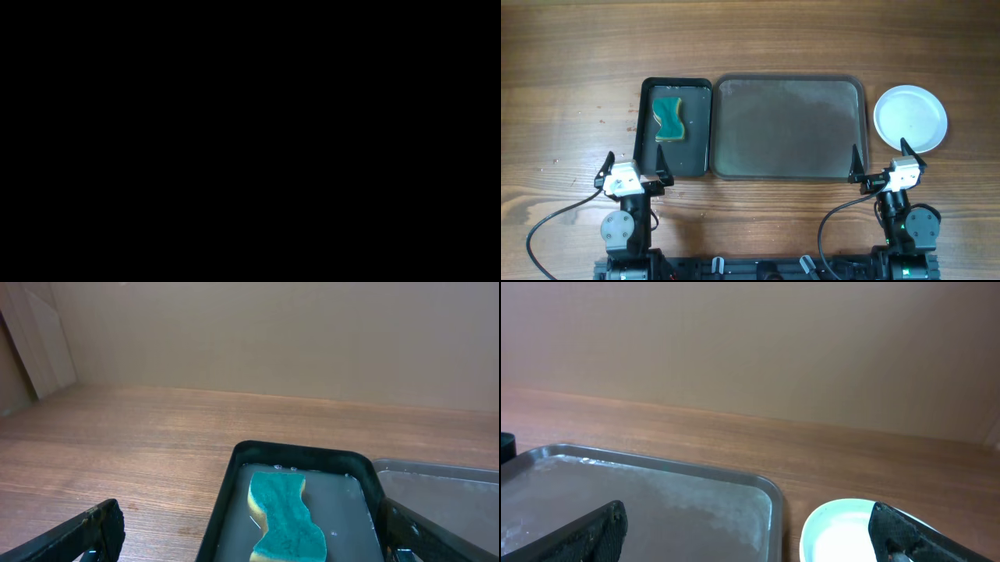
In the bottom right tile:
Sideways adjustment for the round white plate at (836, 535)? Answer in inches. About 4.3 in to the right.
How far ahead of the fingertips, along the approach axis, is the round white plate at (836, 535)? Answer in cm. 15.4 cm.
